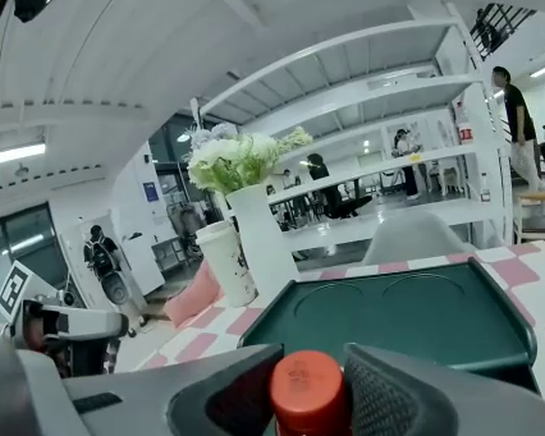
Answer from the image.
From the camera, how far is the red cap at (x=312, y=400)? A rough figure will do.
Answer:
About 7 centimetres
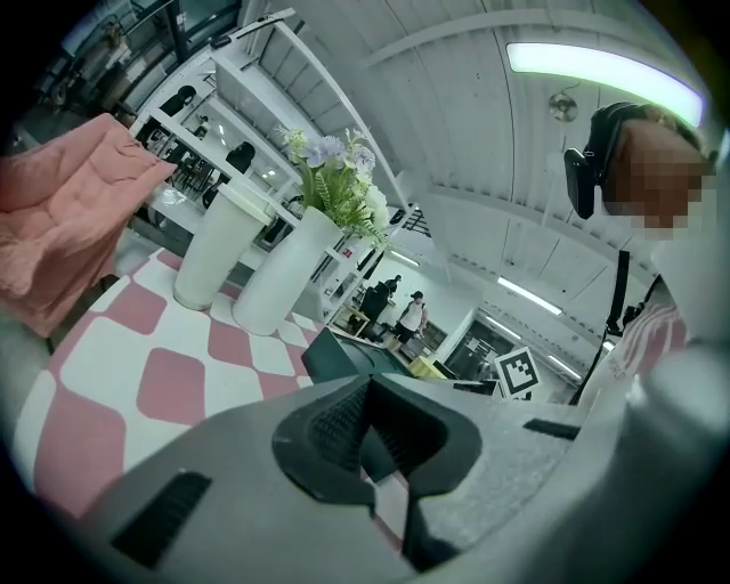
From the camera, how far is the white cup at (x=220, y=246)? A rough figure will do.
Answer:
About 19 centimetres
